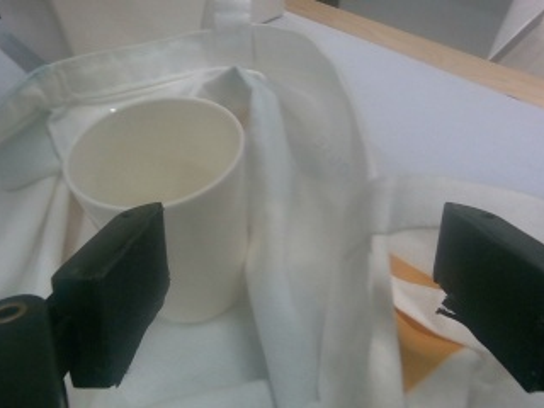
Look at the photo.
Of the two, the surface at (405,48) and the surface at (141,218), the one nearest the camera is the surface at (141,218).
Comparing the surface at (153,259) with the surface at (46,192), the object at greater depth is the surface at (46,192).
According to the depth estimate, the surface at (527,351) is 7.0 centimetres from the camera.
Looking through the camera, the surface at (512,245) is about 7.5 centimetres away.
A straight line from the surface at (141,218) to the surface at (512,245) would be 7.7 centimetres long.
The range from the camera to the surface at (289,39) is 23.1 centimetres.
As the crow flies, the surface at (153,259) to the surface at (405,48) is 47.3 centimetres.
